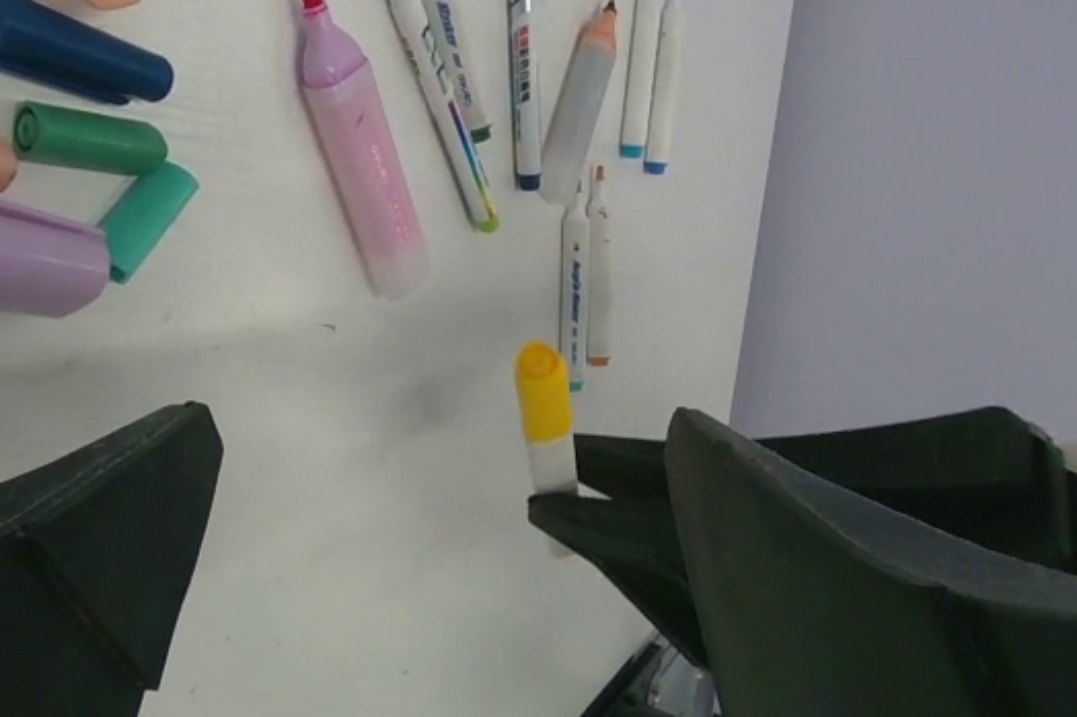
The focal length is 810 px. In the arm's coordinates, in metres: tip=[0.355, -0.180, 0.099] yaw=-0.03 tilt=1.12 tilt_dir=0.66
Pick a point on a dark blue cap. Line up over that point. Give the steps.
Dark blue cap: pixel (31, 42)
Going straight down, the gripper lands at: (125, 340)
Error right in the picture ≈ -0.021 m
Error up in the picture ≈ 0.068 m
Picture right, in the arm's axes = (cos(yaw), sin(yaw)) = (cos(-0.03), sin(-0.03)) = (1.000, -0.030)
Picture up, in the arm's axes = (-sin(yaw), cos(yaw)) = (0.030, 1.000)
Move = error right · picture right + error up · picture up = -0.021 · (1.000, -0.030) + 0.068 · (0.030, 1.000) = (-0.019, 0.069) m
Goal = tip + move = (0.355, -0.180) + (-0.019, 0.069) = (0.336, -0.111) m
Length of the move = √((-0.019)² + 0.069²) = 0.072 m
Lined up already (within 0.02 m)? 0.072 ≥ 0.02, so no
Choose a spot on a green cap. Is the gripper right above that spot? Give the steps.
Green cap: pixel (50, 134)
Going straight down, the gripper lands at: (125, 340)
Error right in the picture ≈ -0.019 m
Error up in the picture ≈ 0.050 m
Picture right, in the arm's axes = (cos(yaw), sin(yaw)) = (cos(-0.03), sin(-0.03)) = (1.000, -0.030)
Picture up, in the arm's axes = (-sin(yaw), cos(yaw)) = (0.030, 1.000)
Move = error right · picture right + error up · picture up = -0.019 · (1.000, -0.030) + 0.050 · (0.030, 1.000) = (-0.017, 0.051) m
Goal = tip + move = (0.355, -0.180) + (-0.017, 0.051) = (0.338, -0.129) m
Length of the move = √((-0.017)² + 0.051²) = 0.054 m
Lined up (within 0.02 m)? 0.054 ≥ 0.02, so no
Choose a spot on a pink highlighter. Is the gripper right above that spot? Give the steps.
Pink highlighter: pixel (338, 79)
Going straight down, the gripper lands at: (125, 340)
Error right in the picture ≈ 0.068 m
Error up in the picture ≈ 0.063 m
Picture right, in the arm's axes = (cos(yaw), sin(yaw)) = (cos(-0.03), sin(-0.03)) = (1.000, -0.030)
Picture up, in the arm's axes = (-sin(yaw), cos(yaw)) = (0.030, 1.000)
Move = error right · picture right + error up · picture up = 0.068 · (1.000, -0.030) + 0.063 · (0.030, 1.000) = (0.070, 0.061) m
Goal = tip + move = (0.355, -0.180) + (0.070, 0.061) = (0.425, -0.119) m
Length of the move = √(0.070² + 0.061²) = 0.093 m
Lined up (within 0.02 m)? 0.093 ≥ 0.02, so no
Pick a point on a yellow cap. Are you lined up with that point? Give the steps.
Yellow cap: pixel (543, 374)
Going straight down, the gripper lands at: (125, 340)
Error right in the picture ≈ 0.043 m
Error up in the picture ≈ -0.004 m
Picture right, in the arm's axes = (cos(yaw), sin(yaw)) = (cos(-0.03), sin(-0.03)) = (1.000, -0.030)
Picture up, in the arm's axes = (-sin(yaw), cos(yaw)) = (0.030, 1.000)
Move = error right · picture right + error up · picture up = 0.043 · (1.000, -0.030) + (-0.004) · (0.030, 1.000) = (0.043, -0.005) m
Goal = tip + move = (0.355, -0.180) + (0.043, -0.005) = (0.398, -0.185) m
Length of the move = √(0.043² + (-0.005)²) = 0.043 m
Lined up (within 0.02 m)? 0.043 ≥ 0.02, so no
